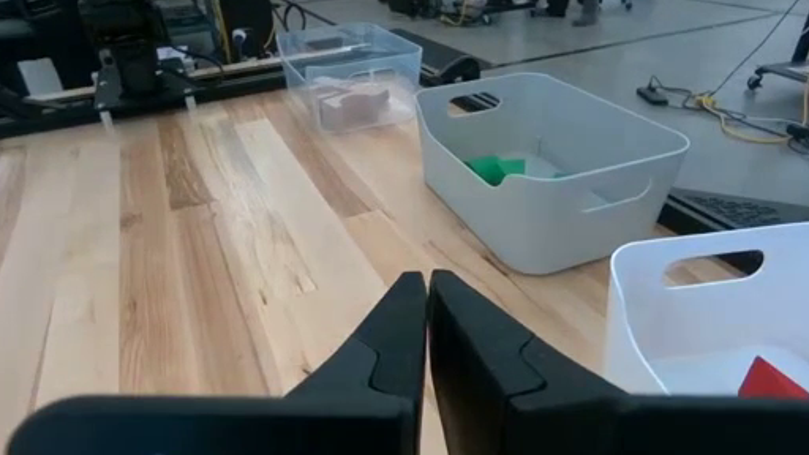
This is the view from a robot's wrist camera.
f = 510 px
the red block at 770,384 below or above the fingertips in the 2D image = below
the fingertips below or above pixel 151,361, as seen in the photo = above
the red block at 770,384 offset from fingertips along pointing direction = 9.2 centimetres
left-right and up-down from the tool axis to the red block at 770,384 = right by 17.1 centimetres and down by 10.4 centimetres
